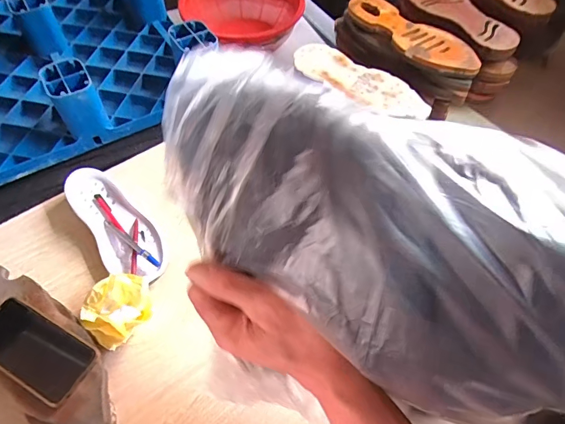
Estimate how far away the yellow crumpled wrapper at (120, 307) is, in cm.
58.7
